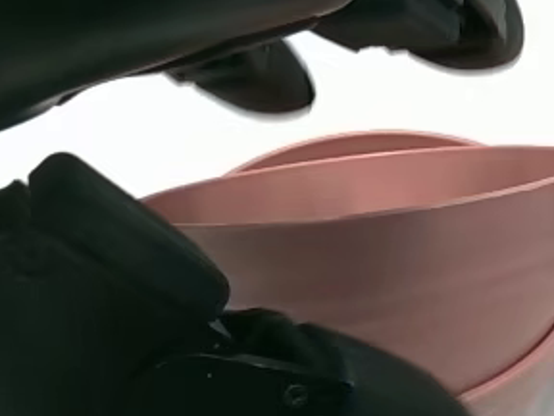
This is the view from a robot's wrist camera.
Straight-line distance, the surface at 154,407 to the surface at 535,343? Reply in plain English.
Measured in 3D, the distance from the surface at 154,407 to the surface at 535,343 is 11.5 cm.
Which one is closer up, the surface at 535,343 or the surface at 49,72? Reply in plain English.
Of the surface at 535,343 and the surface at 49,72, the lower depth value goes to the surface at 49,72.
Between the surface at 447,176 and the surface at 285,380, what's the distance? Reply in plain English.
The surface at 285,380 lies at a distance from the surface at 447,176 of about 14.8 cm.
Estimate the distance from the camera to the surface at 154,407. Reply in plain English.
From the lens, the surface at 154,407 is about 10.0 cm away.
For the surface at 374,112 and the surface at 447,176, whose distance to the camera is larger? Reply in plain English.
Of the surface at 374,112 and the surface at 447,176, the one with the larger depth is the surface at 374,112.
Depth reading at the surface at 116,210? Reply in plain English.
The surface at 116,210 sits 9.9 cm from the camera.
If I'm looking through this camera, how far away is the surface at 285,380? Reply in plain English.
The image puts the surface at 285,380 at a depth of 10.4 cm.
